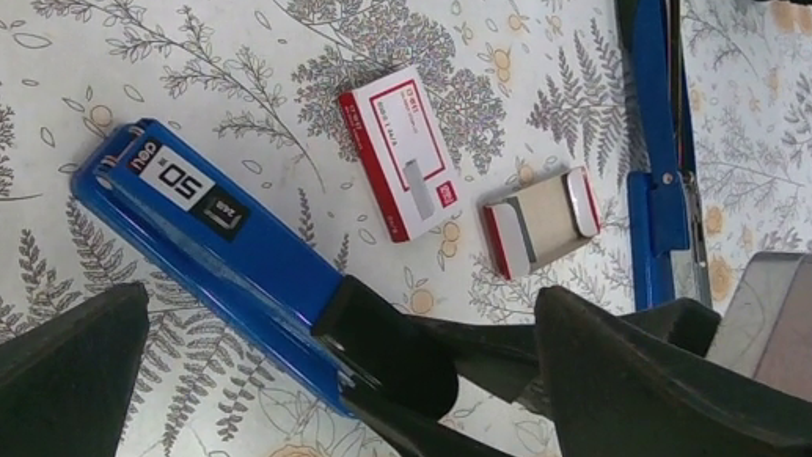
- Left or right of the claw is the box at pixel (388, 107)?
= right
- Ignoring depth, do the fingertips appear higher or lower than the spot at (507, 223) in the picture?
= lower
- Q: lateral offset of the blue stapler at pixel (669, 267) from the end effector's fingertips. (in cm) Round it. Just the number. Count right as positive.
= 18
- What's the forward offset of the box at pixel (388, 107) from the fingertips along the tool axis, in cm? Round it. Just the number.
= 14
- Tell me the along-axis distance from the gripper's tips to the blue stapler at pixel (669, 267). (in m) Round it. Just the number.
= 0.14
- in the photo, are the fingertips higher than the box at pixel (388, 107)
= no
